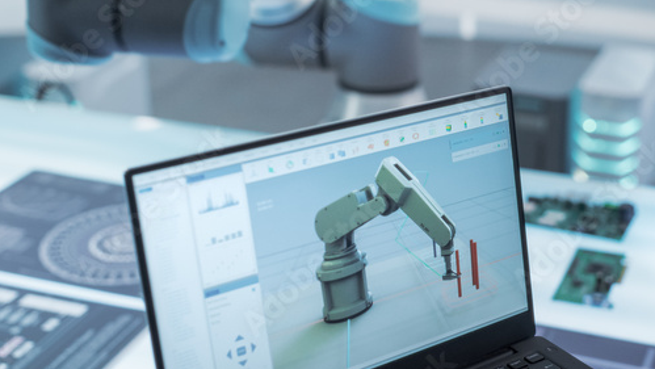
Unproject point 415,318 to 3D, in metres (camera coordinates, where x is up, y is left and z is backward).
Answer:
(-0.15, -0.10, -1.04)

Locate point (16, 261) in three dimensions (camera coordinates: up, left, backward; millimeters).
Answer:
(-118, 467, -1506)

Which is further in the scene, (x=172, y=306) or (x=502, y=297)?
(x=502, y=297)

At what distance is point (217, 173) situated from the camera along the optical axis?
0.94m

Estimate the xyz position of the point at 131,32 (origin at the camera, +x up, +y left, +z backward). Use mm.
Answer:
(188, 239, -1210)

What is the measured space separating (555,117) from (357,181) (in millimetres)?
1681

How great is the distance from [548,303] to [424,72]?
3.16 meters

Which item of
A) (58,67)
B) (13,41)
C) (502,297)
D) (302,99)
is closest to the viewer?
(502,297)

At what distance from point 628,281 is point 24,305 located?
2.87ft

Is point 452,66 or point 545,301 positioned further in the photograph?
point 452,66

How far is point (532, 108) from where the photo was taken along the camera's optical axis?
2.59 meters

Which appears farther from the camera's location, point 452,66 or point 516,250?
point 452,66

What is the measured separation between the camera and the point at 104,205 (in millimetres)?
1682

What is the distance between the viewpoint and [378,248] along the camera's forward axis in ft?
3.35

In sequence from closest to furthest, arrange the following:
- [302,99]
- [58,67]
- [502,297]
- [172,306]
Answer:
[172,306] < [502,297] < [58,67] < [302,99]

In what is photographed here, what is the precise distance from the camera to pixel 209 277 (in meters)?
0.93

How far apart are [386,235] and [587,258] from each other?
548mm

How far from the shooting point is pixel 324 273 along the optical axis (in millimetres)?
994

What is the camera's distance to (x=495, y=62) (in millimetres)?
4481

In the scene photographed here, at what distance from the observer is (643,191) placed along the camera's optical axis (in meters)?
1.68

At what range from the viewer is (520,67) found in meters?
2.91

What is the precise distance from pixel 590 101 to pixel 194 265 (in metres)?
1.61

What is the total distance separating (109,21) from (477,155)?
1.59ft
